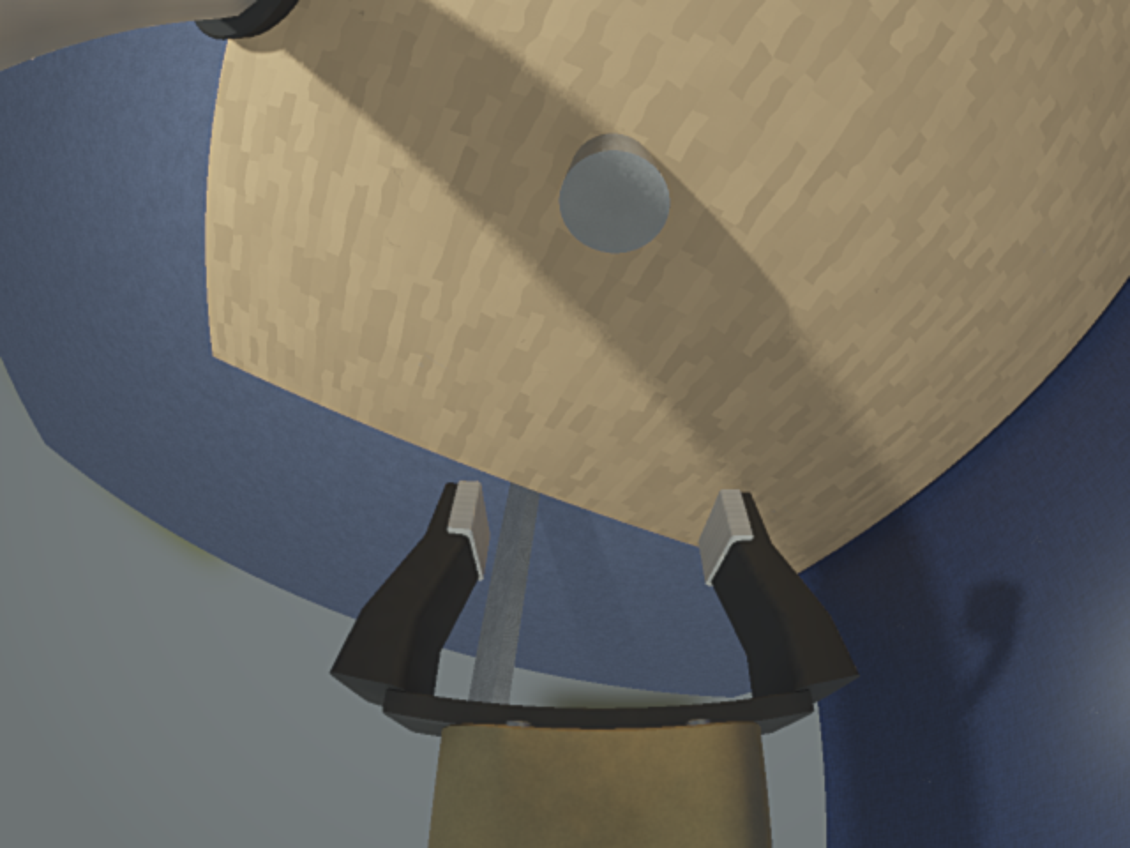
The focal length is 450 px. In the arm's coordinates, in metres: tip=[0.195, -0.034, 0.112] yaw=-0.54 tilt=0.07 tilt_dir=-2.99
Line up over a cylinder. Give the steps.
Cylinder: at (613, 195)
Spot straight below the gripper: (607, 262)
Gap right in the image ~ -0.001 m
Gap up in the image ~ 0.058 m
Image right, in the arm's axes = (cos(yaw), sin(yaw)) = (cos(-0.54), sin(-0.54)) = (0.858, -0.514)
Image up, in the arm's axes = (-sin(yaw), cos(yaw)) = (0.514, 0.858)
Move = gap right * image right + gap up * image up = -0.001 * (0.858, -0.514) + 0.058 * (0.514, 0.858) = (0.029, 0.050) m
Target = tip + move = (0.195, -0.034) + (0.029, 0.050) = (0.224, 0.016) m
Distance to move = sqrt(0.029**2 + 0.050**2) = 0.058 m
Lined up already (within 0.02 m)? 0.058 >= 0.02, so no
